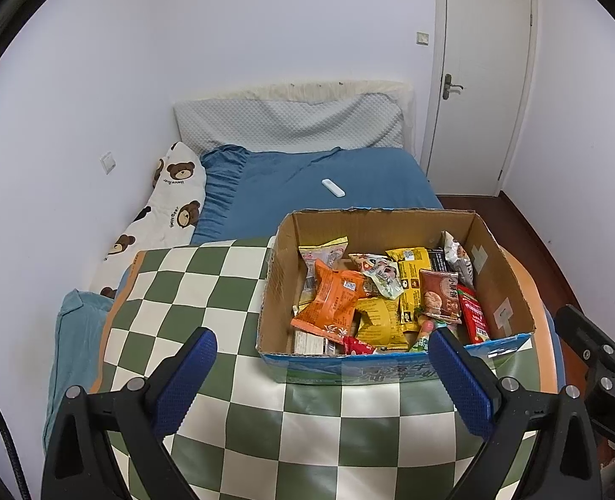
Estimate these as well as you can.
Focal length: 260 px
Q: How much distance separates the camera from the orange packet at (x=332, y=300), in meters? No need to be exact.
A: 0.34
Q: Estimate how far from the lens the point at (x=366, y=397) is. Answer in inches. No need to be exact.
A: 12
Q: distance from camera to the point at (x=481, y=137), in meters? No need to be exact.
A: 1.49
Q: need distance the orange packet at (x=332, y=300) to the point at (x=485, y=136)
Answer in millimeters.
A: 1945
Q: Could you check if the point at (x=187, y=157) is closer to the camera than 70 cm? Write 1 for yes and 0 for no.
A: 0
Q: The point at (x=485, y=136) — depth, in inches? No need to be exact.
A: 58
